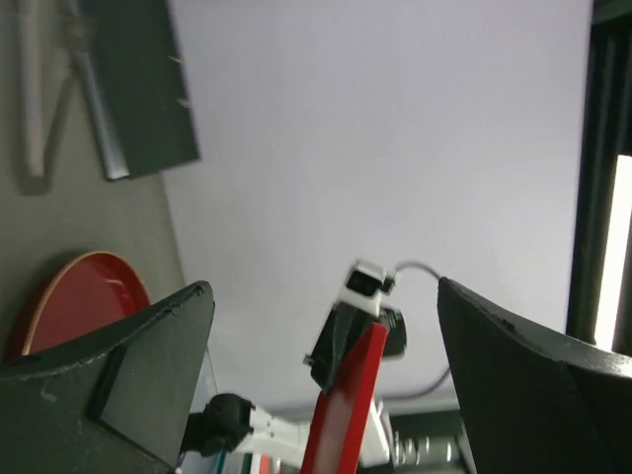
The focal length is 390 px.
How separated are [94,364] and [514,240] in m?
0.995

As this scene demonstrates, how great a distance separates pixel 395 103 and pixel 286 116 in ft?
0.774

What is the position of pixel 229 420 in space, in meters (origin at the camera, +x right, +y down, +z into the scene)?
(-0.151, 0.302, 0.634)

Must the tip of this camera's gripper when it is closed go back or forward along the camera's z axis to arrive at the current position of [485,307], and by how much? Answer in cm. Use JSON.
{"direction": "back", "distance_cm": 4.0}

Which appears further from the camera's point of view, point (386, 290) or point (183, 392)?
point (386, 290)

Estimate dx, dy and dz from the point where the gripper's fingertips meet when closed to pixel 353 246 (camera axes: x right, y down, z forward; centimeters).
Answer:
(7.4, 0.2, 76.3)

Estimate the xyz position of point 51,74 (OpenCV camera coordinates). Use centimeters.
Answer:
(-32.5, -19.7, 46.0)

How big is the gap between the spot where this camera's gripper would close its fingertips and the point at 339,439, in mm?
197

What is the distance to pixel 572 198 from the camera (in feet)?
2.974

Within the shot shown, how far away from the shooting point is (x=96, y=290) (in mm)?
518

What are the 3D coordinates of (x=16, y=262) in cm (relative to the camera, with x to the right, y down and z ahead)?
(-30.9, 2.5, 38.6)

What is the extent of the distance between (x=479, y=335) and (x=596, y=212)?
102.6 cm

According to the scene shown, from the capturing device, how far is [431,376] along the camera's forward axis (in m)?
1.019

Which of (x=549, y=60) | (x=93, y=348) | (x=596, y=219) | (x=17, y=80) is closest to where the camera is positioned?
(x=93, y=348)

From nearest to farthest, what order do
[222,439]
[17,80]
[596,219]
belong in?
[17,80] < [222,439] < [596,219]

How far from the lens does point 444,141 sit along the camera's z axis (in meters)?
0.855

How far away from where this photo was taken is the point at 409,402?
1.023 meters

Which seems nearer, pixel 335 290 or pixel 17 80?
pixel 17 80

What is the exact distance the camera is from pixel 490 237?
3.021ft

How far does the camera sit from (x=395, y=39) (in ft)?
2.605

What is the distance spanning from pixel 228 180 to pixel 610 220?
876 mm

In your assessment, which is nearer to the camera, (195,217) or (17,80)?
(17,80)

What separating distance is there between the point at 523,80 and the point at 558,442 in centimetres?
93.3

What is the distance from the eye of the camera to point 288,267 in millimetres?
921

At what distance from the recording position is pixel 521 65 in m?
0.817

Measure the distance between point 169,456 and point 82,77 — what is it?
589 mm

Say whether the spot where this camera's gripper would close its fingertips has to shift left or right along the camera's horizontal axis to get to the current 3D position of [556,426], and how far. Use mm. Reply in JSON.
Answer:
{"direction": "right", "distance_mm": 43}
